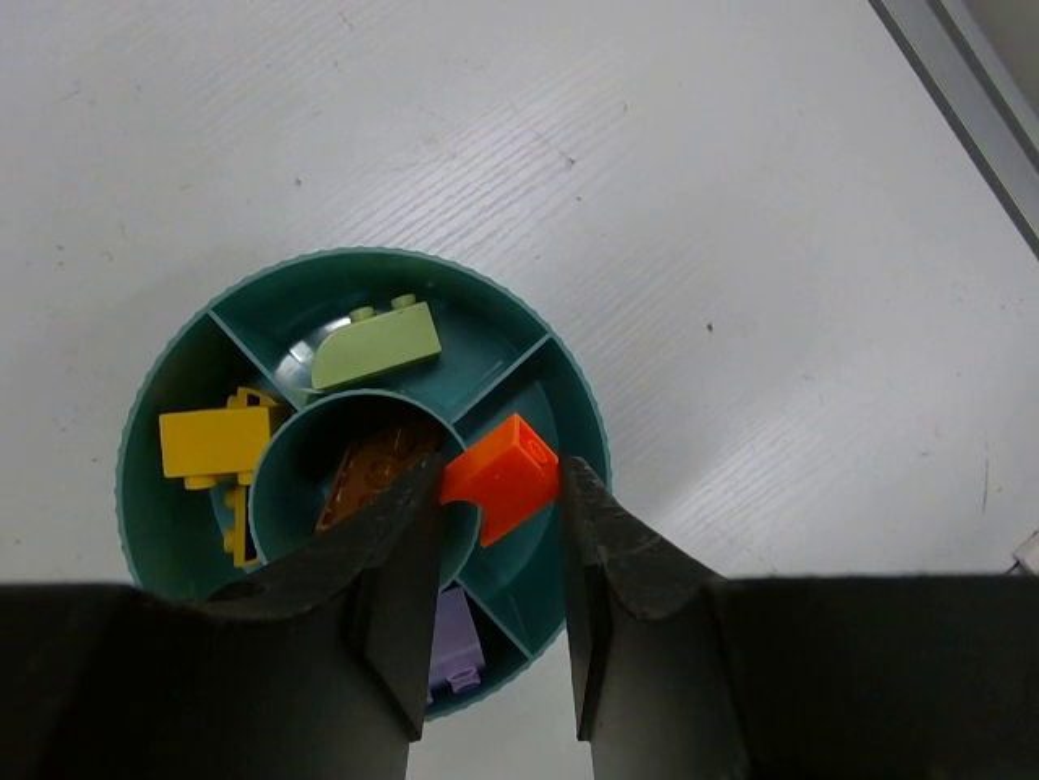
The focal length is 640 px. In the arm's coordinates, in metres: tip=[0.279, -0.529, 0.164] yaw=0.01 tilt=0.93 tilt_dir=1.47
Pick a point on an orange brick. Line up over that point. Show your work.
Orange brick: pixel (505, 472)
Where the gripper would land: (499, 468)
Offset right in the image ≈ 0.001 m
Offset up in the image ≈ 0.000 m
Image right, in the arm's axes = (cos(yaw), sin(yaw)) = (cos(0.01), sin(0.01)) = (1.000, 0.010)
Image up, in the arm's axes = (-sin(yaw), cos(yaw)) = (-0.010, 1.000)
Move = offset right · image right + offset up · image up = 0.001 · (1.000, 0.010) + 0.000 · (-0.010, 1.000) = (0.001, 0.000) m
New position = tip + move = (0.279, -0.529) + (0.001, 0.000) = (0.280, -0.529) m
Distance to move = √(0.001² + 0.000²) = 0.001 m
Lined up before moving (within 0.02 m)? 0.001 < 0.02, so yes
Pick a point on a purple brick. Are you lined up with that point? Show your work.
Purple brick: pixel (456, 649)
Where the gripper would land: (499, 468)
Offset right in the image ≈ -0.008 m
Offset up in the image ≈ -0.055 m
Image right, in the arm's axes = (cos(yaw), sin(yaw)) = (cos(0.01), sin(0.01)) = (1.000, 0.010)
Image up, in the arm's axes = (-sin(yaw), cos(yaw)) = (-0.010, 1.000)
Move = offset right · image right + offset up · image up = -0.008 · (1.000, 0.010) + (-0.055) · (-0.010, 1.000) = (-0.007, -0.055) m
New position = tip + move = (0.279, -0.529) + (-0.007, -0.055) = (0.272, -0.584) m
Distance to move = √((-0.007)² + (-0.055)²) = 0.055 m
Lined up (within 0.02 m)? 0.055 ≥ 0.02, so no
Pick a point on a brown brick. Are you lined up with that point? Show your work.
Brown brick: pixel (369, 472)
Where the gripper would land: (499, 468)
Offset right in the image ≈ -0.037 m
Offset up in the image ≈ -0.008 m
Image right, in the arm's axes = (cos(yaw), sin(yaw)) = (cos(0.01), sin(0.01)) = (1.000, 0.010)
Image up, in the arm's axes = (-sin(yaw), cos(yaw)) = (-0.010, 1.000)
Move = offset right · image right + offset up · image up = -0.037 · (1.000, 0.010) + (-0.008) · (-0.010, 1.000) = (-0.037, -0.008) m
New position = tip + move = (0.279, -0.529) + (-0.037, -0.008) = (0.242, -0.537) m
Distance to move = √((-0.037)² + (-0.008)²) = 0.038 m
Lined up (within 0.02 m)? 0.038 ≥ 0.02, so no
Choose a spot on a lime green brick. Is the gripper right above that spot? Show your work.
Lime green brick: pixel (377, 346)
Where the gripper would land: (499, 468)
Offset right in the image ≈ -0.034 m
Offset up in the image ≈ 0.037 m
Image right, in the arm's axes = (cos(yaw), sin(yaw)) = (cos(0.01), sin(0.01)) = (1.000, 0.010)
Image up, in the arm's axes = (-sin(yaw), cos(yaw)) = (-0.010, 1.000)
Move = offset right · image right + offset up · image up = -0.034 · (1.000, 0.010) + 0.037 · (-0.010, 1.000) = (-0.034, 0.037) m
New position = tip + move = (0.279, -0.529) + (-0.034, 0.037) = (0.245, -0.492) m
Distance to move = √((-0.034)² + 0.037²) = 0.050 m
Lined up (within 0.02 m)? 0.050 ≥ 0.02, so no
